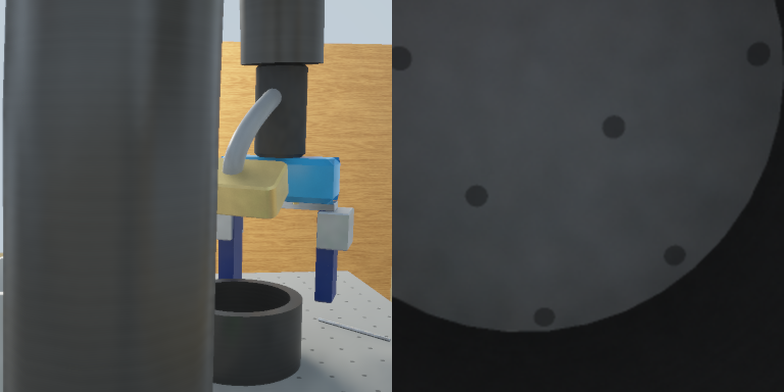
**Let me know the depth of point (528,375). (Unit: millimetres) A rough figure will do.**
117 mm.

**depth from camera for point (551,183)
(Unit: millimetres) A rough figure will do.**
124 mm.

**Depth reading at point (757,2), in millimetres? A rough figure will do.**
119 mm.

